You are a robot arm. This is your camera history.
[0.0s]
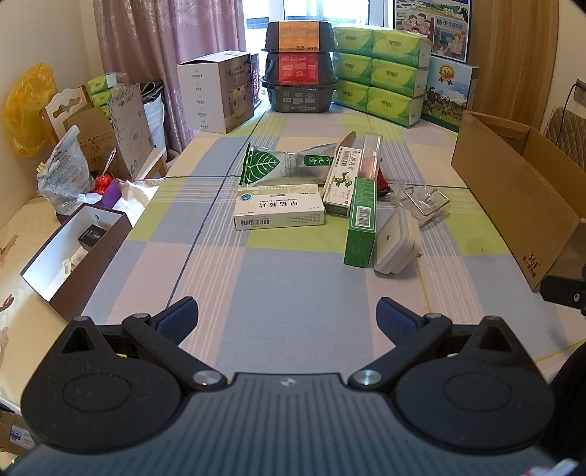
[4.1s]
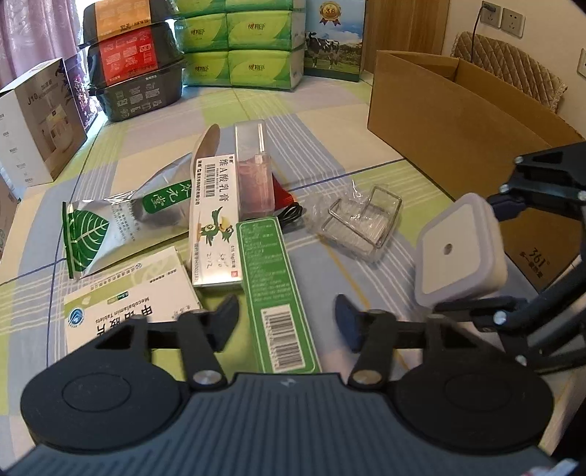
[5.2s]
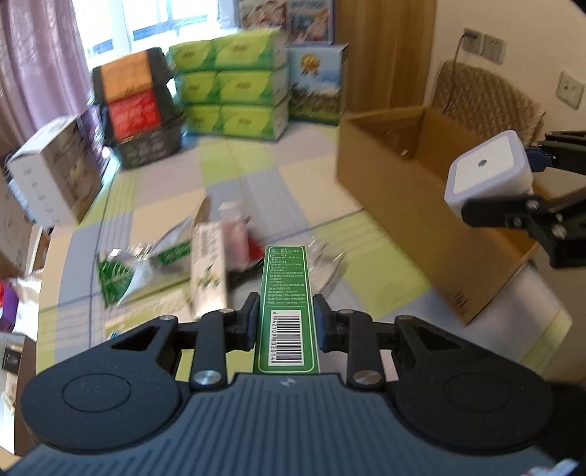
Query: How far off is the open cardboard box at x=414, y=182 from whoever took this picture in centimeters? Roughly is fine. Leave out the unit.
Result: 30
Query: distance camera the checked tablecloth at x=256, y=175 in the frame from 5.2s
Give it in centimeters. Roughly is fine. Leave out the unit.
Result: 51
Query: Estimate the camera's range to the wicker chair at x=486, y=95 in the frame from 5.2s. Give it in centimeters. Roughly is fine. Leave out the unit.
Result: 61
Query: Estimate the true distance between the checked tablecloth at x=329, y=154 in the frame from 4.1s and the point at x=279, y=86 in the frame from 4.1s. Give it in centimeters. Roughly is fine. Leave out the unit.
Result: 24
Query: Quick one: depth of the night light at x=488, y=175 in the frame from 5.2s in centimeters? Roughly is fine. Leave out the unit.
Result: 13
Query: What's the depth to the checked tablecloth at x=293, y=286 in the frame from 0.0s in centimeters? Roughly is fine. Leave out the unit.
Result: 30
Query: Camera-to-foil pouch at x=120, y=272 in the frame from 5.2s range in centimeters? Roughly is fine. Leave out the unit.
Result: 32
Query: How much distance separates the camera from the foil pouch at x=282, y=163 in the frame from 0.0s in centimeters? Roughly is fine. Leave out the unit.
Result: 43
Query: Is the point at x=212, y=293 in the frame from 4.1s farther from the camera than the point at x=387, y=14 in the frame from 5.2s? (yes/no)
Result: no
